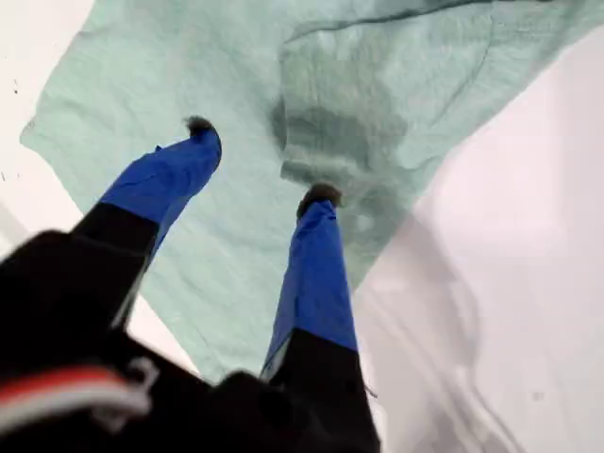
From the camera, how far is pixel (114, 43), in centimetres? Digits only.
29.4
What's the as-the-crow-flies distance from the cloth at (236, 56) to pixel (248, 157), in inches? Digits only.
2.3
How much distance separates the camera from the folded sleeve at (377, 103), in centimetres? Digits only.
24.0
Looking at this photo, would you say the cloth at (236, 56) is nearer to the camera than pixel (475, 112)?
No.
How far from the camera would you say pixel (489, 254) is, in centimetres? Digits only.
25.1
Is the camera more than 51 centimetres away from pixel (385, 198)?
No.
